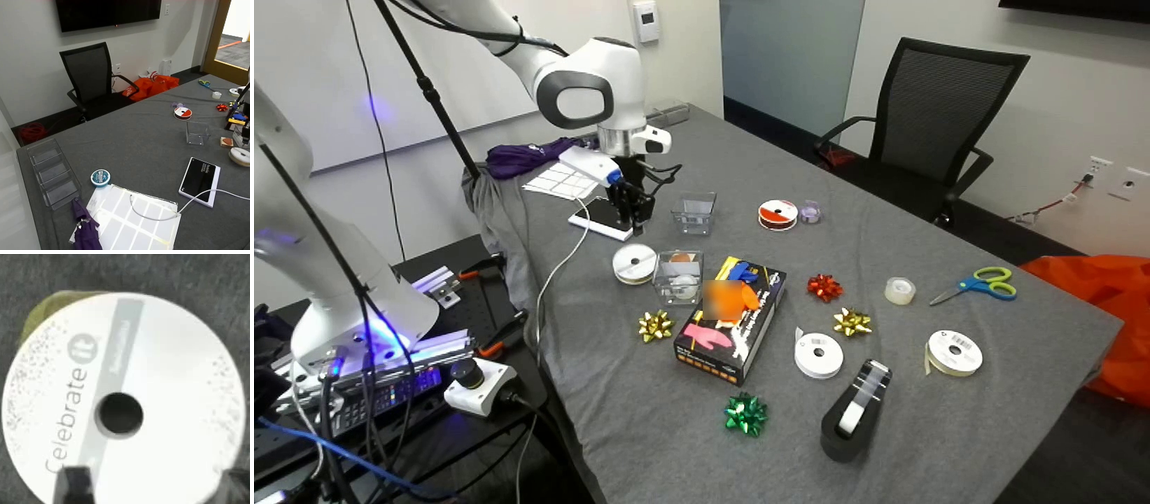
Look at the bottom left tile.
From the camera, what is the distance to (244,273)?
0.933 feet

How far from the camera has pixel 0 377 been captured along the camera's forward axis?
0.278 metres

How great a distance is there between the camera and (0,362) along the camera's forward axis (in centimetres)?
27.7

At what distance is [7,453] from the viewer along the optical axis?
281 millimetres

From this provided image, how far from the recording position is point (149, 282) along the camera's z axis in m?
0.281

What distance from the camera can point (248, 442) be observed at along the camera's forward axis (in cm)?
29.1

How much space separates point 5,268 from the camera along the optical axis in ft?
0.898
